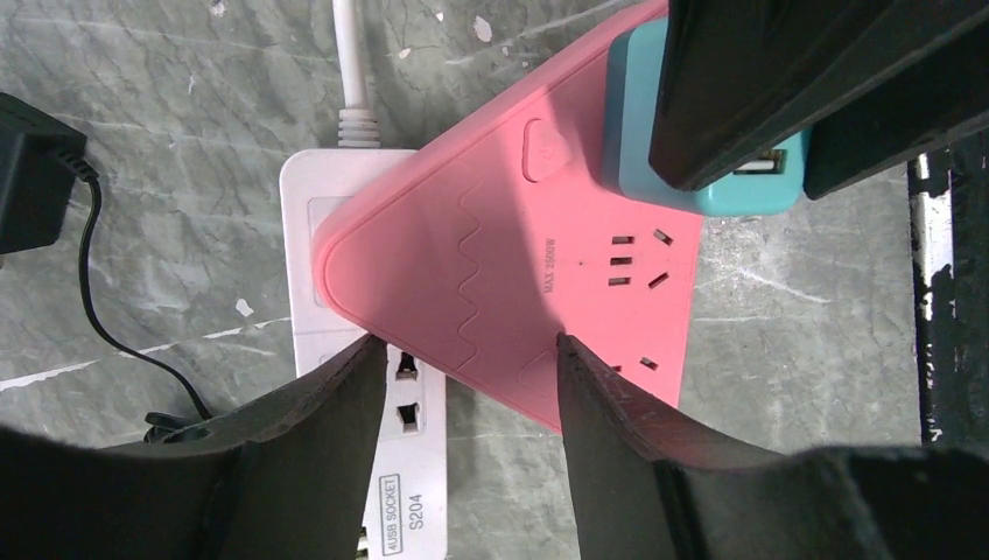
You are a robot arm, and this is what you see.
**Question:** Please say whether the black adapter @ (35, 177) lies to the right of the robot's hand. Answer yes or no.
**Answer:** no

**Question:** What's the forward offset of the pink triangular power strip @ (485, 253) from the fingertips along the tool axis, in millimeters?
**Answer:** about 11 millimeters

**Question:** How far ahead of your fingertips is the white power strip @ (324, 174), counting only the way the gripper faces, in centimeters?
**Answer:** about 3.6 centimeters

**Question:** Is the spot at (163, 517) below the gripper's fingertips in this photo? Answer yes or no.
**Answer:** yes

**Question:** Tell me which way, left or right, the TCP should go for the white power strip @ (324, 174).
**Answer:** left

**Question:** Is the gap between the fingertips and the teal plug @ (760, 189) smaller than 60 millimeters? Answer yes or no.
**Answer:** no

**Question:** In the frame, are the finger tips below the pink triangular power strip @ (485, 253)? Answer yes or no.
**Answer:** yes

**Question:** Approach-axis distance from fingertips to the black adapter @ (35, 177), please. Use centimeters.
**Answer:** about 6.1 centimeters

